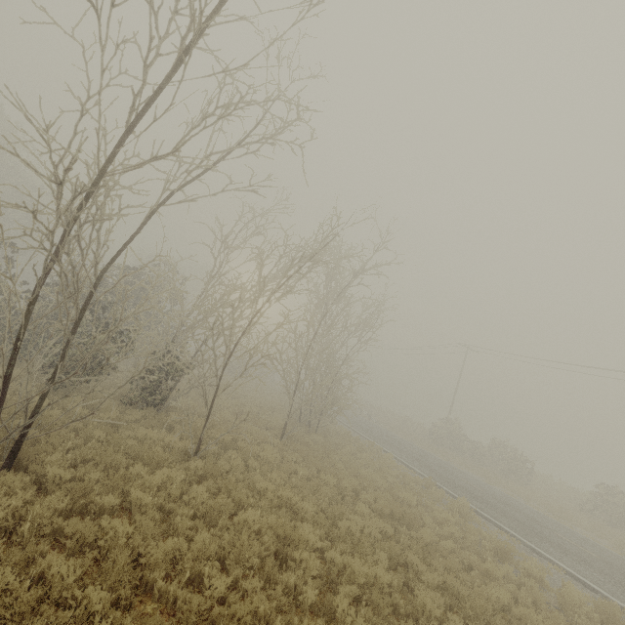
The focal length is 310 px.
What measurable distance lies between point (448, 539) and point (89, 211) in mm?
13886

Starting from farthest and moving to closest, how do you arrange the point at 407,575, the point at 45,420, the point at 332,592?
the point at 45,420
the point at 407,575
the point at 332,592

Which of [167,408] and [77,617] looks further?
[167,408]

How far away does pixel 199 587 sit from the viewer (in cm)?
548

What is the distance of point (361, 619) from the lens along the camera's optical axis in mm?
5156

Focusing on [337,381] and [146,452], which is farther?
[337,381]

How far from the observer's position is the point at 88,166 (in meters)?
5.95

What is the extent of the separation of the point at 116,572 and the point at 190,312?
1074 cm

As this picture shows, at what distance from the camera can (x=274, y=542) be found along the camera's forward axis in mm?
6891

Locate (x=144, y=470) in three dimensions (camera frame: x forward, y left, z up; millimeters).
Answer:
(7719, 4161, -3896)

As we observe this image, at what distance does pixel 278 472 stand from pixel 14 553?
7382 millimetres

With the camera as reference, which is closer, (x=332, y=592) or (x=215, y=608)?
(x=215, y=608)

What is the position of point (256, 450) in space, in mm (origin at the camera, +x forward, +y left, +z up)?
(11883, 2135, -5254)

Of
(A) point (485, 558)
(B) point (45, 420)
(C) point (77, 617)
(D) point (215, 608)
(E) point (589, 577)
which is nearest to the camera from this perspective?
(C) point (77, 617)

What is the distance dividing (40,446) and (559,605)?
14.2 meters

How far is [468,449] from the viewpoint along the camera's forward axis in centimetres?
3284

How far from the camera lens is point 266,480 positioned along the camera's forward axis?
396 inches

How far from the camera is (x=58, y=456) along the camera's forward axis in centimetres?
736

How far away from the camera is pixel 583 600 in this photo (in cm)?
870

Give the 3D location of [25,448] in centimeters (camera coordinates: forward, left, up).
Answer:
(754, 692, -329)

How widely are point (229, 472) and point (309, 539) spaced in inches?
158
